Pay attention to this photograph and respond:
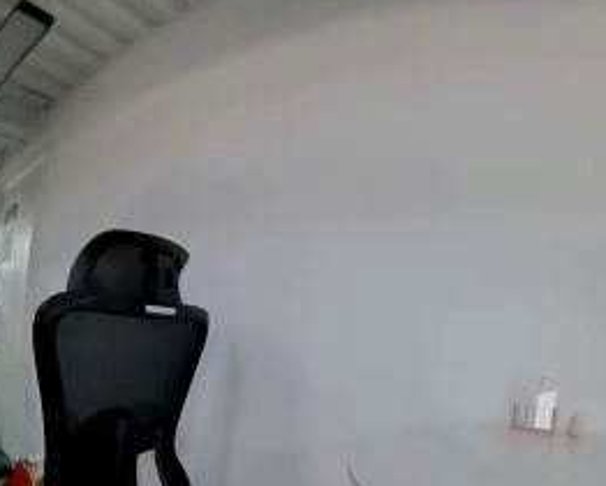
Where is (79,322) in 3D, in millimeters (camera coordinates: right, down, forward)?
(-439, 123, 652)

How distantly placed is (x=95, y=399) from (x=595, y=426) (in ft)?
3.70

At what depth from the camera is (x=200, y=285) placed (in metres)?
1.20

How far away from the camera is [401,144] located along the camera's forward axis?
0.97 metres

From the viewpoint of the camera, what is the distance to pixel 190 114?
1.48 metres

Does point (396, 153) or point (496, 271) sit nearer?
point (496, 271)

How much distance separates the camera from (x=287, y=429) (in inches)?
35.05

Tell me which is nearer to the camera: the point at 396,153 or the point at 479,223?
the point at 479,223

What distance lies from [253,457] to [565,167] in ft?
3.86

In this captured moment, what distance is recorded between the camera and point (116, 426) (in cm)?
73.9

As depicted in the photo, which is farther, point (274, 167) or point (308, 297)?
point (274, 167)

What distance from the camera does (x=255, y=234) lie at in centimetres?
112.8

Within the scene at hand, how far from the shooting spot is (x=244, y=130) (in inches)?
50.69

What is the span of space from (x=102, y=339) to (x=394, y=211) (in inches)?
29.05

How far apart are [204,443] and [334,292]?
665 millimetres

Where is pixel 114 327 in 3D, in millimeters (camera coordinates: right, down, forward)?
(-404, 152, 721)

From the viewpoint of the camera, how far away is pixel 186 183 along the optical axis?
136.5cm

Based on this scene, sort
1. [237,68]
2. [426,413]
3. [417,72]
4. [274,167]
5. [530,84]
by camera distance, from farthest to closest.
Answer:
[237,68] → [274,167] → [417,72] → [530,84] → [426,413]

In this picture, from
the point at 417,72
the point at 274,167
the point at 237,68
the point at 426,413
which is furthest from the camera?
the point at 237,68

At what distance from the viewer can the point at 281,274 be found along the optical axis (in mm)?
1040

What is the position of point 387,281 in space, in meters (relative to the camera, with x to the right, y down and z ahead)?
(0.210, 0.090, 0.872)

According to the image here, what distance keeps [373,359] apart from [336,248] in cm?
31.9

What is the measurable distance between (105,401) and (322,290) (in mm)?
601
